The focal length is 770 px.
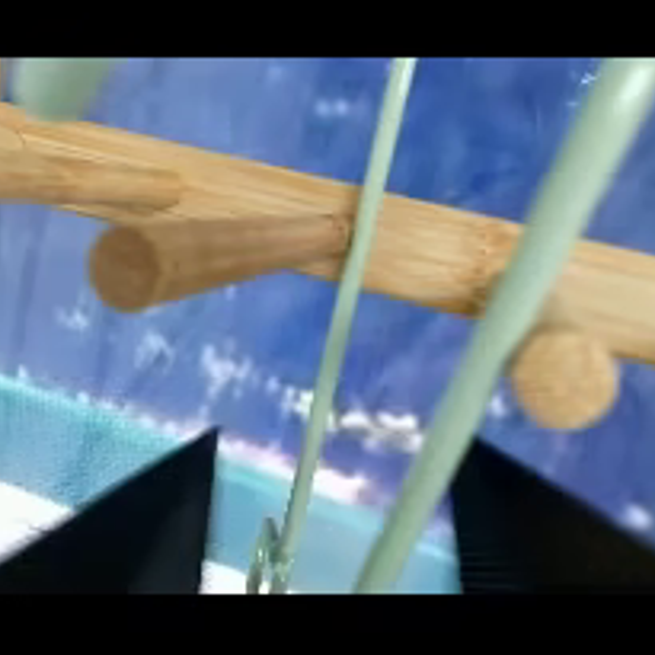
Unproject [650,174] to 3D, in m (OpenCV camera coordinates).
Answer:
(0.066, -0.031, 0.158)

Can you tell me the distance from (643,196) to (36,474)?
6.45 inches

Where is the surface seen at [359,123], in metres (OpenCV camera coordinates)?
(0.007, -0.046, 0.172)

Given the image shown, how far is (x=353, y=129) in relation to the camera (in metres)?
0.173

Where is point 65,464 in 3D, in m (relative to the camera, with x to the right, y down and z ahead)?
(-0.070, 0.037, 0.202)

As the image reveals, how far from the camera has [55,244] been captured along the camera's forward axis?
0.643ft

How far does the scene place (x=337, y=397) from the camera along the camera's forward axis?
18.2cm

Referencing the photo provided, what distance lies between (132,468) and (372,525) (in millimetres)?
64

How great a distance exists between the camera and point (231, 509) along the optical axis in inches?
7.53

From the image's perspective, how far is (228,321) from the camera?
0.612ft

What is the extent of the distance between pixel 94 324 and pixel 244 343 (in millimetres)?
41

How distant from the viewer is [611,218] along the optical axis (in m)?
0.161

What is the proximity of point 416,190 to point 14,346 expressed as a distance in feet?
0.372

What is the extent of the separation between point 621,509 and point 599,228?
0.061 metres

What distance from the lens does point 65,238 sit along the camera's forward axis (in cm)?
19.5

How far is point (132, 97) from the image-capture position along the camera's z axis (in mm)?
187

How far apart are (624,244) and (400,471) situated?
0.070 m

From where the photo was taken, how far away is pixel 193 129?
18.3 centimetres
